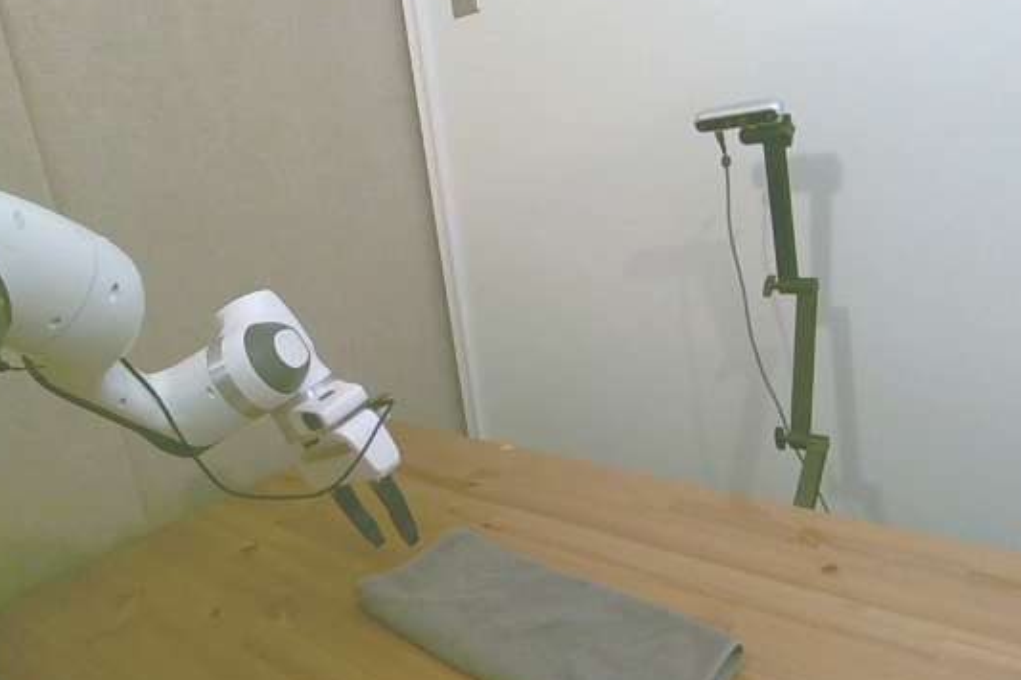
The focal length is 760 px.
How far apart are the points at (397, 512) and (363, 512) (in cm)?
9.4
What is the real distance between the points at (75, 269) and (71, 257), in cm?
0.9
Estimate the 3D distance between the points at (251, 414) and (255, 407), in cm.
1.4
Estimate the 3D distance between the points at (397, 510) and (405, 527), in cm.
2.4
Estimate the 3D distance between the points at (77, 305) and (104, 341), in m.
0.041
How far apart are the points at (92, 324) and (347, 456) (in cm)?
35.7
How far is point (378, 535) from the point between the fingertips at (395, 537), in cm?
4.1
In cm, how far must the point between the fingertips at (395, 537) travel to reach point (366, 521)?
4.9
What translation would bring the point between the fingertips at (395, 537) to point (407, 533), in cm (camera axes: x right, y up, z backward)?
2.0, 1.6, 4.3
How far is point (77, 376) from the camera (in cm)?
63.6
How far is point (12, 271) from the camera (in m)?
0.519
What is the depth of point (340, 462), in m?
0.897
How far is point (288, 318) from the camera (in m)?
0.881
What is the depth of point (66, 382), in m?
0.645
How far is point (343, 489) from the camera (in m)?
0.961
